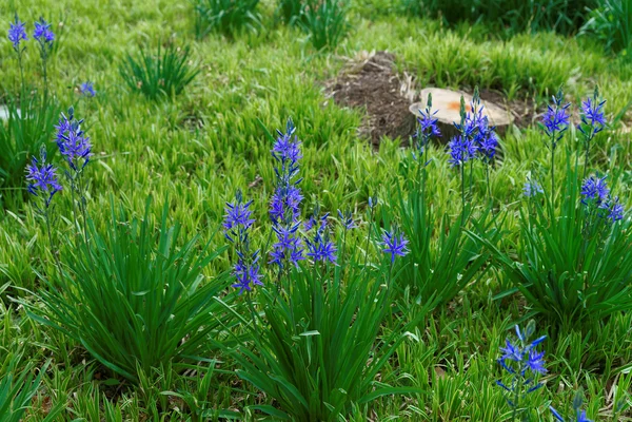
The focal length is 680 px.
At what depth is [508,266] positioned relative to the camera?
259 centimetres

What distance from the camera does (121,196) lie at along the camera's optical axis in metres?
3.41

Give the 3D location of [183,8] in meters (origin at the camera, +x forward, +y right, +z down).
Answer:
(6.32, -1.23, -1.87)

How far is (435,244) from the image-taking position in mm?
2840

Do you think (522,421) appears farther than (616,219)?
No

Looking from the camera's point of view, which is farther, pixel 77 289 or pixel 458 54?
pixel 458 54

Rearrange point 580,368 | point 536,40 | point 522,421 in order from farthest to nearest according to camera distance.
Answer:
point 536,40 → point 580,368 → point 522,421

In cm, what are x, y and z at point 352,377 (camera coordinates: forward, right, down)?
(204, 11, 50)

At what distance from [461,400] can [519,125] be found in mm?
2548

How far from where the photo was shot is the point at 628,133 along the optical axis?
3969mm

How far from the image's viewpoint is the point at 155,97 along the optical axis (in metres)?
4.45

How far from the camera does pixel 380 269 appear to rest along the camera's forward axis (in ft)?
6.91

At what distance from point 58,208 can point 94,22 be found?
331 cm

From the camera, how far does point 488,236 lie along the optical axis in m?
2.63

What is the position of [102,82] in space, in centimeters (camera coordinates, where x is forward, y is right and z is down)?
(471, -148, -89)

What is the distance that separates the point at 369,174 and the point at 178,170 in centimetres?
101

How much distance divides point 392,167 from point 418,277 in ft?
3.34

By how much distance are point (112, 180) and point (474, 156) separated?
6.42 ft

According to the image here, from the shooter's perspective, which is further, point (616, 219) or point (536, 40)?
point (536, 40)

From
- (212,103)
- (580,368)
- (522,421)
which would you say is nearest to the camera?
(522,421)

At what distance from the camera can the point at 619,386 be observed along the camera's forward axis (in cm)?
217

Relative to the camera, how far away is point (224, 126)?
3980 millimetres

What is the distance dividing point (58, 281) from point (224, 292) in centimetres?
64
